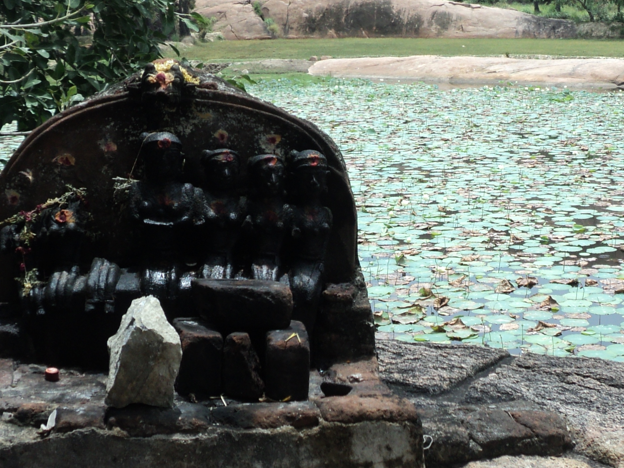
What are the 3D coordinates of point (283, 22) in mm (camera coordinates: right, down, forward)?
(-872, -6649, 28449)

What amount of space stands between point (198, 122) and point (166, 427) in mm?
1039

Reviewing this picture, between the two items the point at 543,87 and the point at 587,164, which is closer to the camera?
the point at 587,164

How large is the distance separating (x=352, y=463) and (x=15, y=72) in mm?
2899

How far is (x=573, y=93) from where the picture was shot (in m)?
15.4

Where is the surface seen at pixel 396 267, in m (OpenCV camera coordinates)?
(0.51, 0.20, 5.49)

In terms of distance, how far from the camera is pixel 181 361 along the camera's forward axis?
8.26ft

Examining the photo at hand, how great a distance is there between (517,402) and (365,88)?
1402 cm

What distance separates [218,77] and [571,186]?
519 cm

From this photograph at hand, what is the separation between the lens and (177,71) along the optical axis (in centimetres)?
289

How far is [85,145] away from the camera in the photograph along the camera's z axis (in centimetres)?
295

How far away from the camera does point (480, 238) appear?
6102mm

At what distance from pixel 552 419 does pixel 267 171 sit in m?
1.20

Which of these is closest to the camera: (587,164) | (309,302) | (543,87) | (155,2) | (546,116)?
(309,302)

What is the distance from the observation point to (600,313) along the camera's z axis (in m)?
4.67

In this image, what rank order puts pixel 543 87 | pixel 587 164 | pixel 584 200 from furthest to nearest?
pixel 543 87 > pixel 587 164 > pixel 584 200

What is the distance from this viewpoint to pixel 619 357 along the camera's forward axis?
4085 mm

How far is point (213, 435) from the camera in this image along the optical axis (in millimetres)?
2364

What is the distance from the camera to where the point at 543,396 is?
3204mm

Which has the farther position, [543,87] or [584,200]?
[543,87]

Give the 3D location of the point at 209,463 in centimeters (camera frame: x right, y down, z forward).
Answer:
(-26, 59, 236)

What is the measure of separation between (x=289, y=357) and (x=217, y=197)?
2.11 ft

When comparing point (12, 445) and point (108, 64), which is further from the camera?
point (108, 64)
